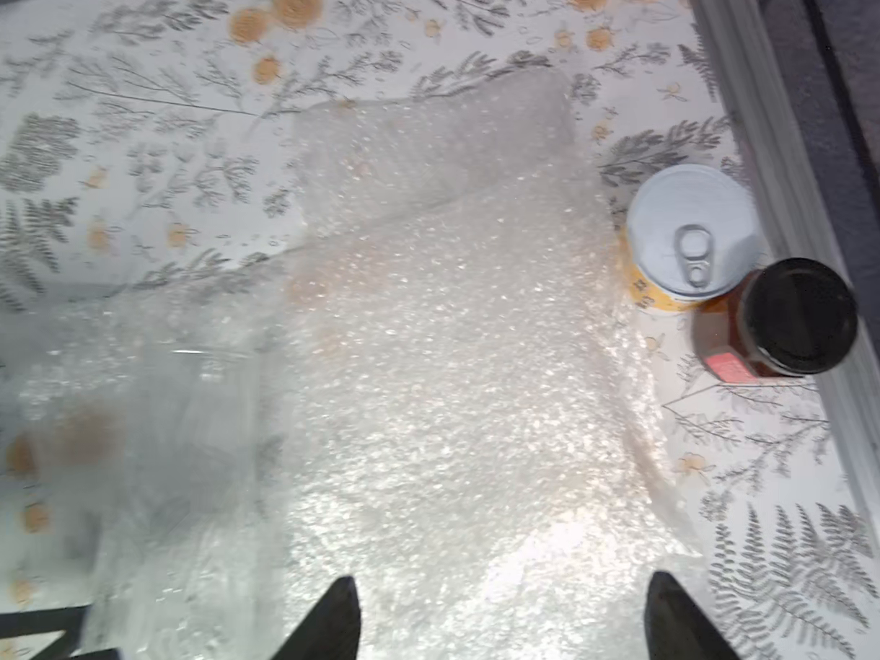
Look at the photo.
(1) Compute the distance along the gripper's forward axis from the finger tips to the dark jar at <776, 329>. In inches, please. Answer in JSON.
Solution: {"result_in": 6.2}
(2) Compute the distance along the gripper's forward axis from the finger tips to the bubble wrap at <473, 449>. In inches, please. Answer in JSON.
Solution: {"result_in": 6.9}
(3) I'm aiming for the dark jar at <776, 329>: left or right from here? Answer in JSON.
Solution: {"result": "right"}
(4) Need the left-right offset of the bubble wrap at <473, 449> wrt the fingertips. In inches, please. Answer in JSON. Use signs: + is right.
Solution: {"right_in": -0.6}
